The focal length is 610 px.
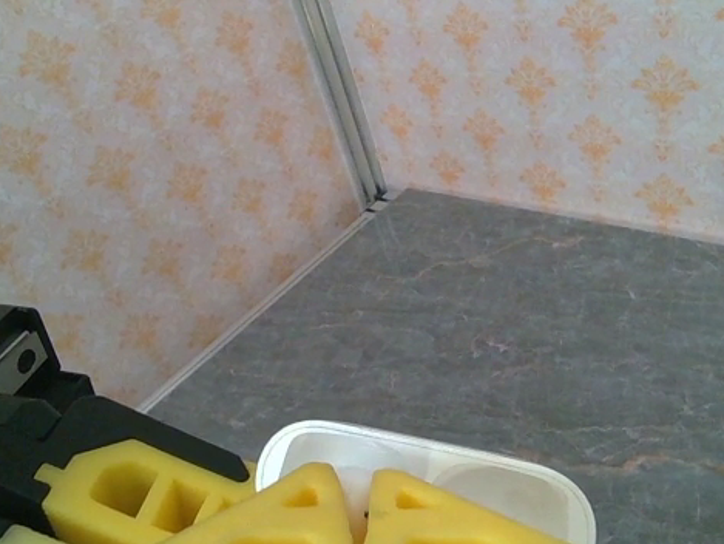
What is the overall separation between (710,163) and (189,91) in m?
0.56

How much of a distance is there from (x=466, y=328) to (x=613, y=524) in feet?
0.79

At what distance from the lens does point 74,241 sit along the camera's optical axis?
2.145 feet

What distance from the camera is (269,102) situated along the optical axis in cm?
79.0

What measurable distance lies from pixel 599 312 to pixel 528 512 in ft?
1.68

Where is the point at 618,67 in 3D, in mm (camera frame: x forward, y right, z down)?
(582, 249, -199)

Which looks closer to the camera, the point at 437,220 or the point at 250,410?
the point at 250,410

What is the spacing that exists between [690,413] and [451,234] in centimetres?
36.1

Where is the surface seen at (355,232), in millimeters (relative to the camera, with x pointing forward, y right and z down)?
(829, -8, -54)

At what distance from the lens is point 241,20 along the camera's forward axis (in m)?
0.73

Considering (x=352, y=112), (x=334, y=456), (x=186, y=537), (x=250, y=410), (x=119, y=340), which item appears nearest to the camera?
(x=186, y=537)

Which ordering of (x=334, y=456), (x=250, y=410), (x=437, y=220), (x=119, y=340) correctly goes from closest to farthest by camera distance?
(x=334, y=456)
(x=250, y=410)
(x=119, y=340)
(x=437, y=220)

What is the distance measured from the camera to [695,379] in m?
0.49

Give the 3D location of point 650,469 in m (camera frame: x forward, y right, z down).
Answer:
(0.440, 0.212, 0.145)

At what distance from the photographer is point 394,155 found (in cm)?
87.9

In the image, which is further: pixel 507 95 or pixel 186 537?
pixel 507 95

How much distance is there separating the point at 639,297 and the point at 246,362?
0.42 metres

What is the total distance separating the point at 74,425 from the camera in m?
0.12

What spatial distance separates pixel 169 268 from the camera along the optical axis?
74.2 cm

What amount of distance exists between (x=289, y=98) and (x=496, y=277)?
372 mm

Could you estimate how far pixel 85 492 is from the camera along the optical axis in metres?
0.11

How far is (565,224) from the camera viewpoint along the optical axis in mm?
702
